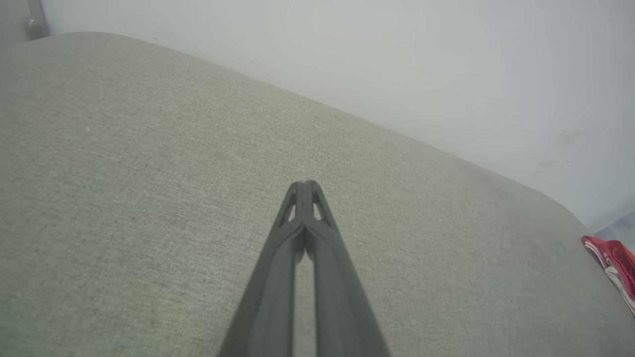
(1) Who is nearer to the camera, the spot at pixel column 474, row 54 or the spot at pixel column 415, row 291?
Solution: the spot at pixel column 415, row 291
(2) How far away from the viewer does the spot at pixel column 383, row 82 sit?
Solution: about 599 mm
(3) If you measured from the camera, would the spot at pixel column 439, row 152 or the spot at pixel column 346, row 206 be closer?
Solution: the spot at pixel column 346, row 206
(4) Let me know the depth of the spot at pixel column 548, row 77.
Solution: about 567 mm
(5) Estimate how far the spot at pixel column 346, row 206 lies from the spot at pixel column 474, row 54 in the physical scene.
Solution: about 534 mm
